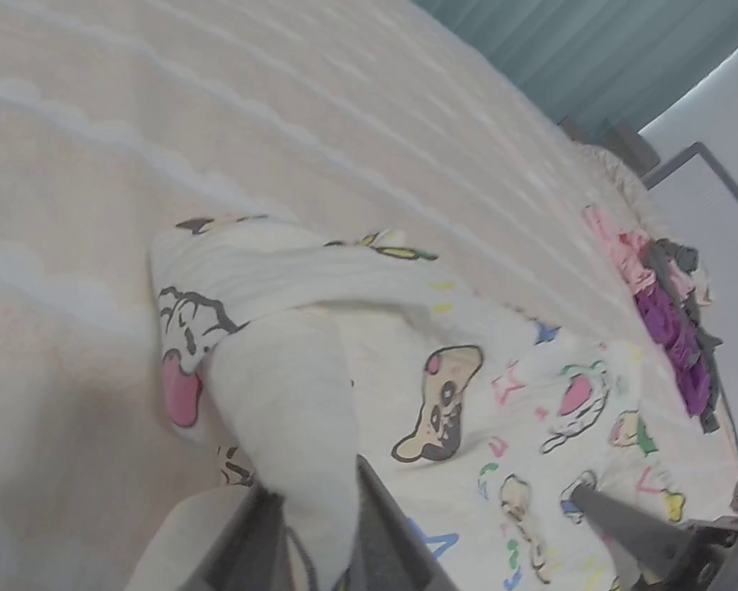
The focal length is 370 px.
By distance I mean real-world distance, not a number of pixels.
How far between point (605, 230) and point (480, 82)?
1.269ft

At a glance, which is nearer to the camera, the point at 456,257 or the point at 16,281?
the point at 16,281

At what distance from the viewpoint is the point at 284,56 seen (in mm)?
255

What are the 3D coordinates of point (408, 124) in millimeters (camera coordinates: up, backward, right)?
(160, -324, 40)

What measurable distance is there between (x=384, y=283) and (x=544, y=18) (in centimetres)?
168.4

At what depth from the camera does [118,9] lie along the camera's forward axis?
6.64 inches

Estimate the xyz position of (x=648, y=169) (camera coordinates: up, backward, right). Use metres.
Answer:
(0.570, -1.485, 1.360)

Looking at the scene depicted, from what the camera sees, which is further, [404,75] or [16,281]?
[404,75]

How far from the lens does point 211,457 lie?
10.3 centimetres

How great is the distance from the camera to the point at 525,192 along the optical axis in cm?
44.9

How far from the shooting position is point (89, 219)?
0.361ft

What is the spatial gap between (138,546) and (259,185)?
0.16 metres

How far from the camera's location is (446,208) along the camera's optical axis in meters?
0.28

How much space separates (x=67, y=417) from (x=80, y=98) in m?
0.15

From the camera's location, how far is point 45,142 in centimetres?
10.8

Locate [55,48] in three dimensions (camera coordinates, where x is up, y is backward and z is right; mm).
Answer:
(134, -127, -167)

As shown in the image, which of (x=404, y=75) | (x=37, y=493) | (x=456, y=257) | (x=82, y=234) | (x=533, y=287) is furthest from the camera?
(x=404, y=75)

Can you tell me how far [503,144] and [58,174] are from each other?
54.6 cm

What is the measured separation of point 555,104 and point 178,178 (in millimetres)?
1911

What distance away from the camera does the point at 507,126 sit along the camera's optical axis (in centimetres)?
60.4

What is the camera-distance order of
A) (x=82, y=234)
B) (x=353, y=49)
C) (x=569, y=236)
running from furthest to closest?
(x=569, y=236) > (x=353, y=49) > (x=82, y=234)

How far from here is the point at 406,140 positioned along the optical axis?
303 millimetres

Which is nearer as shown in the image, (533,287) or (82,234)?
(82,234)
